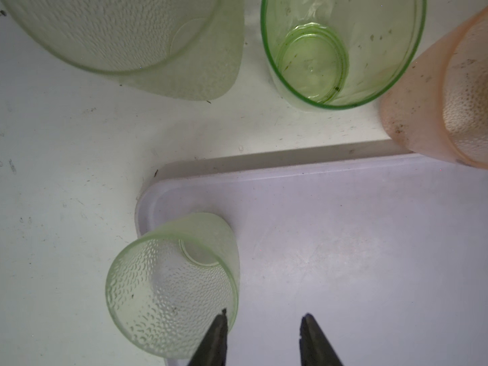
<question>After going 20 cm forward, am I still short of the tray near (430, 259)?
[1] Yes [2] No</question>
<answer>[2] No</answer>
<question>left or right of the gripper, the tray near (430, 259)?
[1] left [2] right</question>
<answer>[2] right</answer>
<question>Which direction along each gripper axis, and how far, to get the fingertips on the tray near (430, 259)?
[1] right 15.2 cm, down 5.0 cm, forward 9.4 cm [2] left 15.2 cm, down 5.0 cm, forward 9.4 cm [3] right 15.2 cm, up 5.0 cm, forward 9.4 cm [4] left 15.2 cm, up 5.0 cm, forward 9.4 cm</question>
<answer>[1] right 15.2 cm, down 5.0 cm, forward 9.4 cm</answer>
